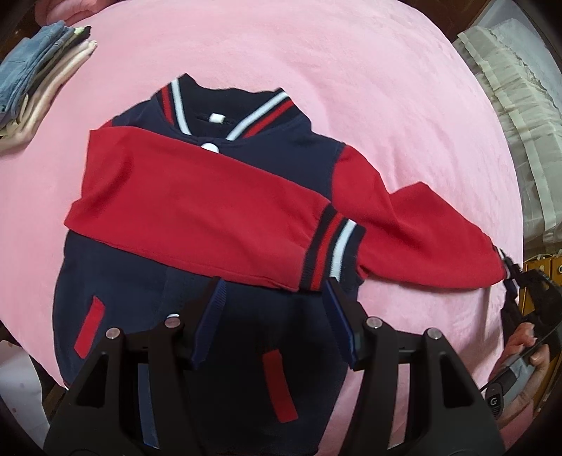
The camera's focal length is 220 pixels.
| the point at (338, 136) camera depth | 9 inches |
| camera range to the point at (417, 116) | 11 inches |
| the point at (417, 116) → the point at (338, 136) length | 7 inches |
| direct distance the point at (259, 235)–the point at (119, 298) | 6 inches |
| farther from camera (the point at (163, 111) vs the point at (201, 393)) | The point at (163, 111) |
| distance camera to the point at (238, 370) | 6 inches |
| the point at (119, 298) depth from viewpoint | 6 inches |
